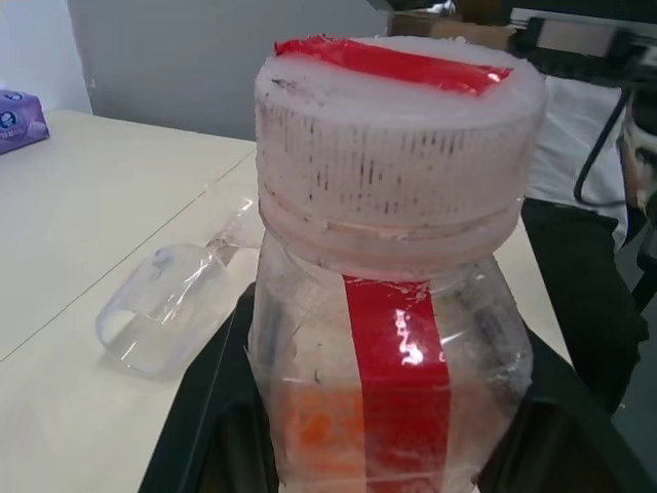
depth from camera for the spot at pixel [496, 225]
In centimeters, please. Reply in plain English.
The depth at the spot at pixel [496, 225] is 5.9 cm.
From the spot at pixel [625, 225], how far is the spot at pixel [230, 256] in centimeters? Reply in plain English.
The distance of the spot at pixel [625, 225] from the spot at pixel [230, 256] is about 91.3 cm.
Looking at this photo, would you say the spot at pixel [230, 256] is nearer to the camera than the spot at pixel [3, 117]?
Yes
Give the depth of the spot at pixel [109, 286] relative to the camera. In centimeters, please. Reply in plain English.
The depth of the spot at pixel [109, 286] is 33.2 cm.
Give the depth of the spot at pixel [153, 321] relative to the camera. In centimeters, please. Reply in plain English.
The spot at pixel [153, 321] sits 30.1 cm from the camera.
